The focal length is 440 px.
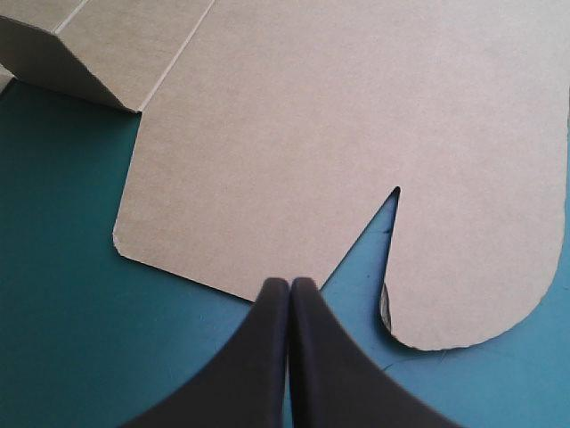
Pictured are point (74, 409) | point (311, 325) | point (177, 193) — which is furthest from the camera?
point (177, 193)

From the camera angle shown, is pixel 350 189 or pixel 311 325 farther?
pixel 350 189

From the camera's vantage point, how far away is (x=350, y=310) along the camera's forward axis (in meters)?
0.238

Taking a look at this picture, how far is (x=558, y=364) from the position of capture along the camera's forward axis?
0.747ft

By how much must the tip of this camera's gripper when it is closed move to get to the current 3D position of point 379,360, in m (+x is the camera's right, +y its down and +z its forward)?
(0.048, 0.054, 0.105)

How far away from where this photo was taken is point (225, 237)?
257 millimetres

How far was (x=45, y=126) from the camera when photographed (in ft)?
0.952

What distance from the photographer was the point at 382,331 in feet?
0.769

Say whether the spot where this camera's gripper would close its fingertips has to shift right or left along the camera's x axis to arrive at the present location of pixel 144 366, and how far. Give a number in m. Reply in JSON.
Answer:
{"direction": "left", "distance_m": 0.072}

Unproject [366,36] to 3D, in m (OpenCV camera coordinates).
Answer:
(0.063, -0.121, 0.340)

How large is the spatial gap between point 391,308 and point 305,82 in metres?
0.167

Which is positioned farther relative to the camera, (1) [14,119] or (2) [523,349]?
(1) [14,119]

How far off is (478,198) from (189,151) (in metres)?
0.184

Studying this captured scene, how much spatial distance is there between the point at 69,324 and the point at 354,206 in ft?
0.559

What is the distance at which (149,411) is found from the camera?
62 mm

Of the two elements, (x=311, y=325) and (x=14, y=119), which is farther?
(x=14, y=119)

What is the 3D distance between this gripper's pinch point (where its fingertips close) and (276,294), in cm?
1.9

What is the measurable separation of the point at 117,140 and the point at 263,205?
0.350 feet

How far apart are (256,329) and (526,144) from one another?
0.268 meters

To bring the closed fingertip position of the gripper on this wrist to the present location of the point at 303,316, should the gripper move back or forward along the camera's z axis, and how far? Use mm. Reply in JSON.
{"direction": "back", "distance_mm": 27}

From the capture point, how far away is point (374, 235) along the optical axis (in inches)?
10.21

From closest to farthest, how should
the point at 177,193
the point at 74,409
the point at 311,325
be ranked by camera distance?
the point at 311,325, the point at 74,409, the point at 177,193

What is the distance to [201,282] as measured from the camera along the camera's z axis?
244mm

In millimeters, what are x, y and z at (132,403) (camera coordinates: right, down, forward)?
(-74, 102, 216)

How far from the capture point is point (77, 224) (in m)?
0.259

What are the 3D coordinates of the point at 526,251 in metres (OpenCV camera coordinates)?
(0.140, 0.034, 0.256)

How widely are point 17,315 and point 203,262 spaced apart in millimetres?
99
